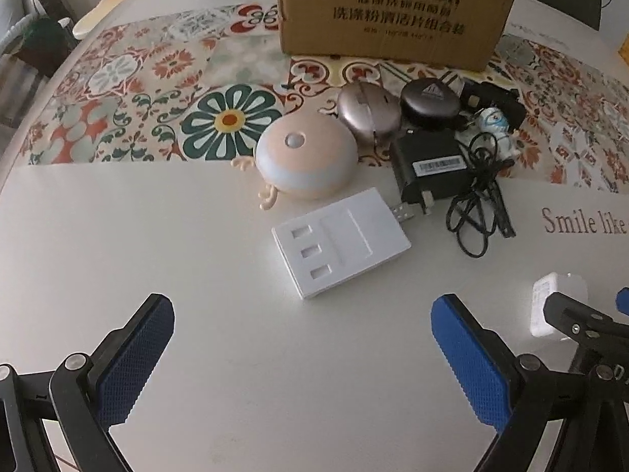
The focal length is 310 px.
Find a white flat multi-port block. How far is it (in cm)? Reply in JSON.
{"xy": [341, 240], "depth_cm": 18.7}
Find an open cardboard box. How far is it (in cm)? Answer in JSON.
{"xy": [397, 0], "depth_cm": 22.7}
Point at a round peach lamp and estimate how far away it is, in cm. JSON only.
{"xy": [306, 158], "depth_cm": 19.8}
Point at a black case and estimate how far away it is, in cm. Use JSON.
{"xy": [429, 96], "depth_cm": 23.2}
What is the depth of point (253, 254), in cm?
20.1
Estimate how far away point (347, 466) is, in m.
0.14
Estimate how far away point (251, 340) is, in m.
0.17
